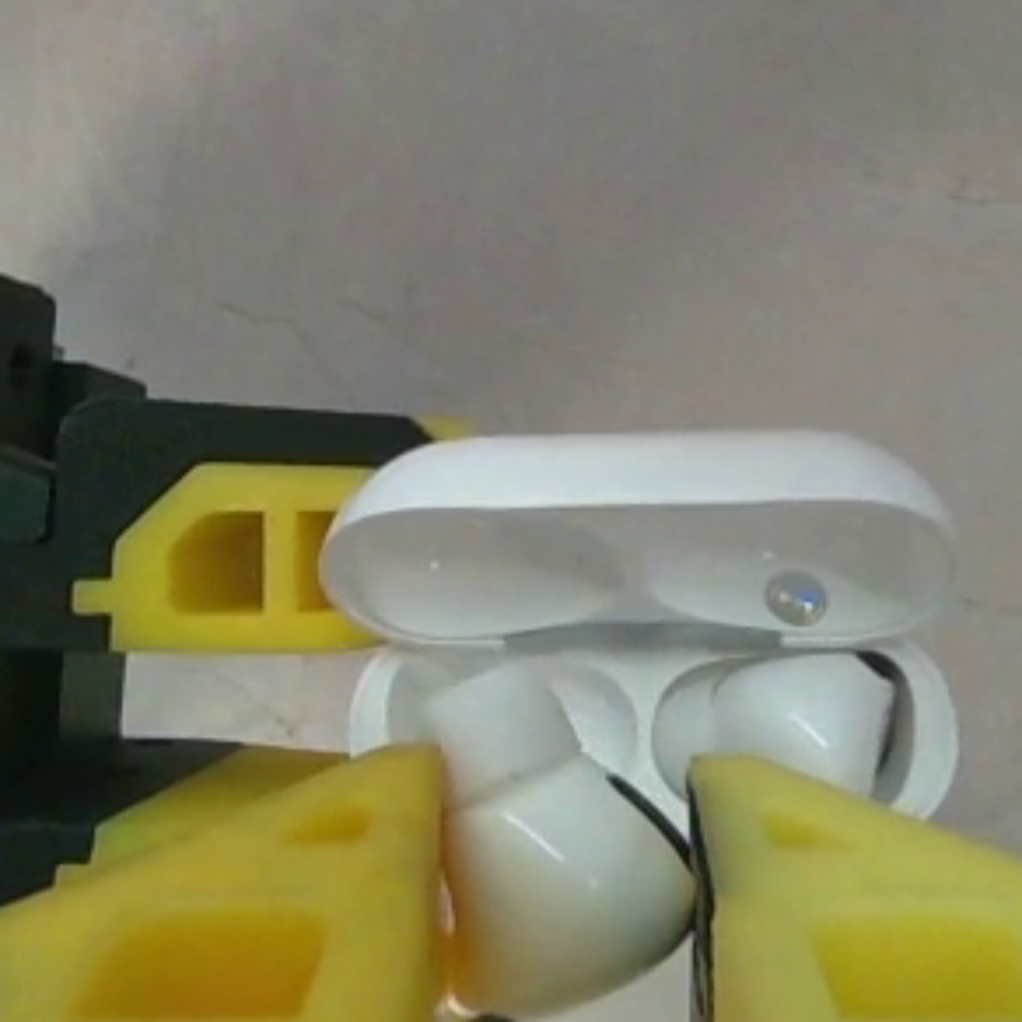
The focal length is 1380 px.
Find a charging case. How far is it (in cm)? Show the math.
Pixel: (628, 565)
Opposite edges: (365, 630), (918, 630)
Span in pixels = 918 - 365 = 553 px
Actual span ~ 5.3 cm
Distance = focal length * actual span / span in pixels = 1380 * 5.3 / 553 = 13.2 cm
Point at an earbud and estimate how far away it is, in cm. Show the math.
Pixel: (568, 873)
Opposite edges: (551, 693), (578, 1004)
Span in pixels = sqrt((578 - 551)**2 + (1004 - 693)**2) = 312 px
Actual span ~ 2.0 cm
Distance = focal length * actual span / span in pixels = 1380 * 2.0 / 312 = 8.8 cm
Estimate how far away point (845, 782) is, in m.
0.127
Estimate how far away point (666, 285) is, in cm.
31.7
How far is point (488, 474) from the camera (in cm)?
12.7
